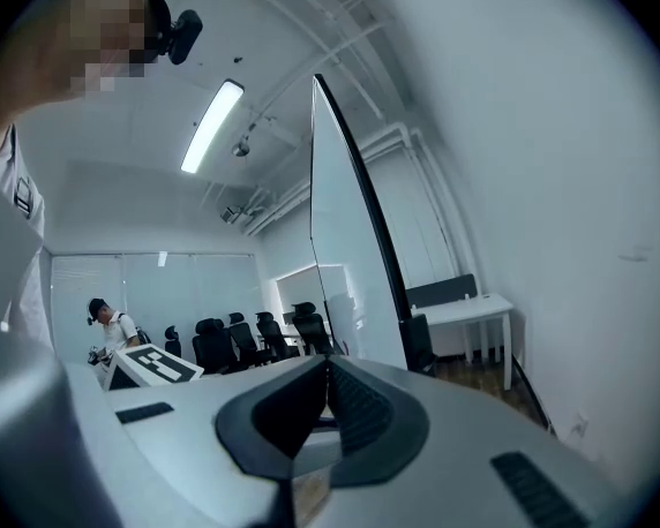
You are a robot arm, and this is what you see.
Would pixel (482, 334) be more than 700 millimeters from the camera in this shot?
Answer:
Yes.
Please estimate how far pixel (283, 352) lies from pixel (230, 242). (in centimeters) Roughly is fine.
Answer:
233
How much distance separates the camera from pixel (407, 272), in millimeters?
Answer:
2030
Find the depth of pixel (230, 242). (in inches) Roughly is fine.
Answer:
124
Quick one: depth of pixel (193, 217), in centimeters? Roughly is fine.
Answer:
267
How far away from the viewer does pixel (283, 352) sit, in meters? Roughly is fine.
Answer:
2.22
